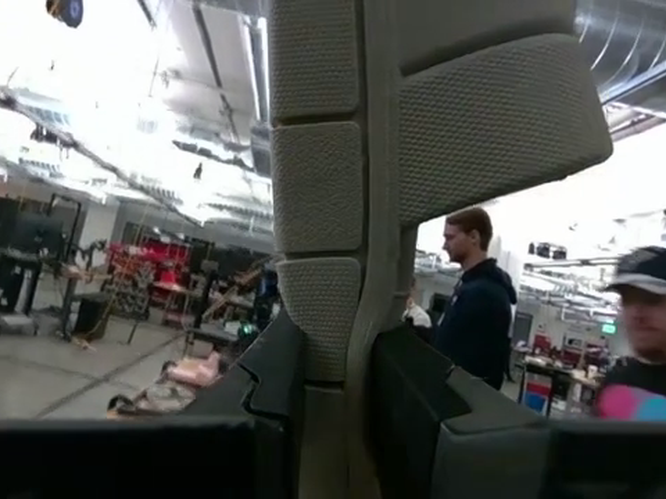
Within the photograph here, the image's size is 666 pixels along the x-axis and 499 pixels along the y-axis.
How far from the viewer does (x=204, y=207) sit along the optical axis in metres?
5.662

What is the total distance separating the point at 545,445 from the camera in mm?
40

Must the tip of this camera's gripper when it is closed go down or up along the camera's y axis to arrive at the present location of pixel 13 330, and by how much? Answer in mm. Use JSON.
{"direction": "down", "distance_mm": 980}

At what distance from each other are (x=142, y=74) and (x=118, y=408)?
3793mm

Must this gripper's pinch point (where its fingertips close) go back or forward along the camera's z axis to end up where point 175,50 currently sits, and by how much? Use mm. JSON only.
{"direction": "forward", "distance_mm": 3808}

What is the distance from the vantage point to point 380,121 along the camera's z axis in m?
0.085

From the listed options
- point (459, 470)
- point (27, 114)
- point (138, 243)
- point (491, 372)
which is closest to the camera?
point (459, 470)

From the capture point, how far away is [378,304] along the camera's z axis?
0.086 m

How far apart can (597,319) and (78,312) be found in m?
6.524

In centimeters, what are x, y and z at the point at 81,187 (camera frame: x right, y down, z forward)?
(-323.9, -79.4, 552.0)

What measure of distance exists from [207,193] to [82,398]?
9.153 feet

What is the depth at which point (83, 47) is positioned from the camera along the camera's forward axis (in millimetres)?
3977

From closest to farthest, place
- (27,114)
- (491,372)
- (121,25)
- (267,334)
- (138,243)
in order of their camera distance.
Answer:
1. (267,334)
2. (491,372)
3. (121,25)
4. (27,114)
5. (138,243)

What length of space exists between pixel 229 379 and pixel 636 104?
8.873ft

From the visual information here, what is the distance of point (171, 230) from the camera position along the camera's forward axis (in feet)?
19.293

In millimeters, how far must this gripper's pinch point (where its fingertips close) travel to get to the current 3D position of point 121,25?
4390

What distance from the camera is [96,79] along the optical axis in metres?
4.490

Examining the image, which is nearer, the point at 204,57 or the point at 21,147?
the point at 204,57

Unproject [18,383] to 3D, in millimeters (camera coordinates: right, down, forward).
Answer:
(-2831, 1207, 3792)

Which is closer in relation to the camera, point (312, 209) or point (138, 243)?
point (312, 209)

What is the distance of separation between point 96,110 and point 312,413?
5.855 metres

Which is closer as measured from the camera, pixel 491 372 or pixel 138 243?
pixel 491 372

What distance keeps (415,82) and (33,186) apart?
264.44 inches

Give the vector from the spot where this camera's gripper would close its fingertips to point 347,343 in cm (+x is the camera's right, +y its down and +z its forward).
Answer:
(0.1, -0.2, -2.4)

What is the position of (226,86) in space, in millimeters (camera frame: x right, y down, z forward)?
(-1066, -1624, 4415)

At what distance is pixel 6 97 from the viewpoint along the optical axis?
4622mm

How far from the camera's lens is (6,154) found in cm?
512.1
